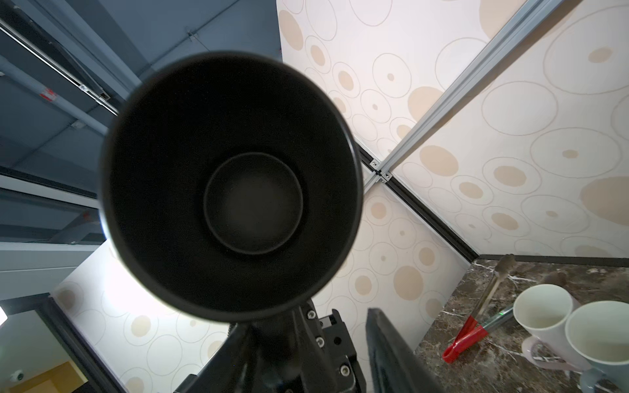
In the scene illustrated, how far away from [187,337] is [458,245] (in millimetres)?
936

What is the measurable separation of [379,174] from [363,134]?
0.493 feet

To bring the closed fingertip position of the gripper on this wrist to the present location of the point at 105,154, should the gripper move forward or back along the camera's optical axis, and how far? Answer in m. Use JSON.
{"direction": "back", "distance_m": 0.031}

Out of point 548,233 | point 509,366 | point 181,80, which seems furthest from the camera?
point 548,233

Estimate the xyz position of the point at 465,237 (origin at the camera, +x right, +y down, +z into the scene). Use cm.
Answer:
(51.6, 13.9, 75.3)

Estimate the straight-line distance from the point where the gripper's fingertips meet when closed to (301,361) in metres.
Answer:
0.02

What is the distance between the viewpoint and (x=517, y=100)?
37.4cm

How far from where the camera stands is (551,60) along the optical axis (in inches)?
12.26

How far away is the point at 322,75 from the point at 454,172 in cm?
47.9

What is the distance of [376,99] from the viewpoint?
608 millimetres

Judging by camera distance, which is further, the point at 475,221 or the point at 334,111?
the point at 475,221

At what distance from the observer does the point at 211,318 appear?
0.07 metres

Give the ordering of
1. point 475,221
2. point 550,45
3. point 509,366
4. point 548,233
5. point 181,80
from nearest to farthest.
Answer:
point 181,80 < point 550,45 < point 509,366 < point 548,233 < point 475,221

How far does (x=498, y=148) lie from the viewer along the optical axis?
456mm

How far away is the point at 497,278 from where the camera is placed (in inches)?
22.67

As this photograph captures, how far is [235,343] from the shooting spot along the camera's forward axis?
73 mm

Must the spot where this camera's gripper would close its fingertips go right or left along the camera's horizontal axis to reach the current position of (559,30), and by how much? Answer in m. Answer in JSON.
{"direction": "right", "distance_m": 0.322}

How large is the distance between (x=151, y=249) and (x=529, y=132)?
56.2cm

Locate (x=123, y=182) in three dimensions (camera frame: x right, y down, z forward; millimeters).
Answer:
(-60, -3, 69)

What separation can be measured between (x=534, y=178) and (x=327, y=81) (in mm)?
579

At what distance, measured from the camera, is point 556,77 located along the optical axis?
1.054ft

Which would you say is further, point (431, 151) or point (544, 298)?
point (431, 151)

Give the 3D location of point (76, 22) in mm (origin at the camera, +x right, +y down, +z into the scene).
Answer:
(-1705, -1154, 1576)

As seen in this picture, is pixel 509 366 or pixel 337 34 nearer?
pixel 509 366

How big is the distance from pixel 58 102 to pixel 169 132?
90.07 inches

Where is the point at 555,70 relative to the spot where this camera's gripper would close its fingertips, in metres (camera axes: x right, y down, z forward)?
(0.349, -0.217, 0.222)

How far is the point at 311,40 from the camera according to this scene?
0.63 metres
